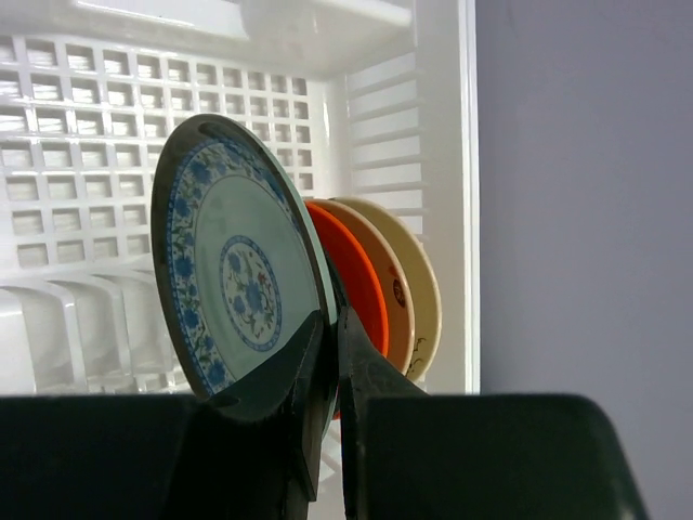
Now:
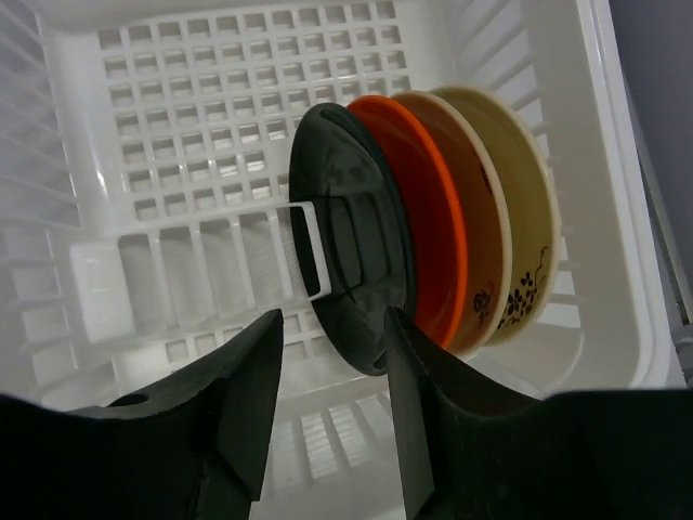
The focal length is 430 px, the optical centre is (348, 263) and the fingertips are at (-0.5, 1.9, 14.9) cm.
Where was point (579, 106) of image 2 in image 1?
[452, 237]
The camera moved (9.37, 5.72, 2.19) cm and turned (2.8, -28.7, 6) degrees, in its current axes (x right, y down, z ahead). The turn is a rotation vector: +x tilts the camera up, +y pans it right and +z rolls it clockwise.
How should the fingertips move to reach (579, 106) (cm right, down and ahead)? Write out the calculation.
In image 1: (452, 237)
Lens distortion: small
Without the rotation = (452, 237) rotated by (-2.8, 28.7, -6) degrees = (734, 226)
Parallax in x = 734 - 579 = 155 px
Pixels from centre = 734 - 348 = 386 px
Depth = (focal length * move right - pixels from centre * move ahead) / parallax = (430 * 9.37 - 386 * 2.19) / 155 = (4029.1 - 845.34) / 155 = 3183.76 / 155 = 20.5 cm
Right of the camera ≈ 11.2 cm
Down from the camera ≈ -7.6 cm
From the fingertips = (right, down, depth) - fingertips = (11.2, -7.6, 20.5) - (-0.5, 1.9, 14.9) = (11.7, -9.5, 5.6) cm
Between the fingers? no
